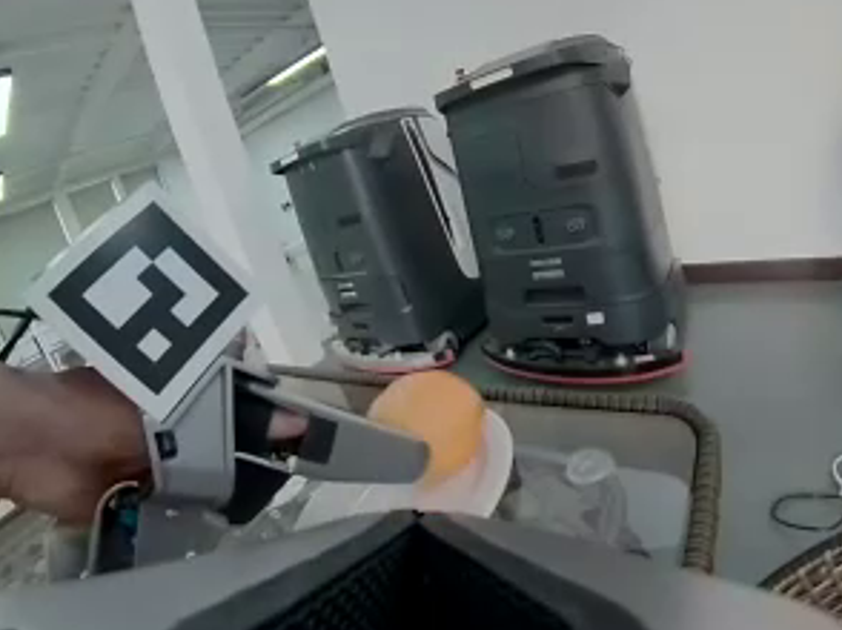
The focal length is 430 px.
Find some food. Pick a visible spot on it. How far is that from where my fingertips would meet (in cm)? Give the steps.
Where the fingertips would meet: at (396, 498), depth ~ 10.7 cm
Food: at (439, 410), depth ~ 23.4 cm
Ahead = object depth - fingertip depth = 23.4 - 10.7 = 12.7 cm
Right of the fingertips ~ 1.6 cm
Down from the fingertips ~ 1.1 cm
Distance = sqrt(ahead**2 + right**2 + down**2) = sqrt(12.7**2 + 1.6**2 + 1.1**2) = 12.8 cm
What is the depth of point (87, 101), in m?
3.175
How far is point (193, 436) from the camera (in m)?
0.143
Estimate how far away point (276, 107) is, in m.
5.323
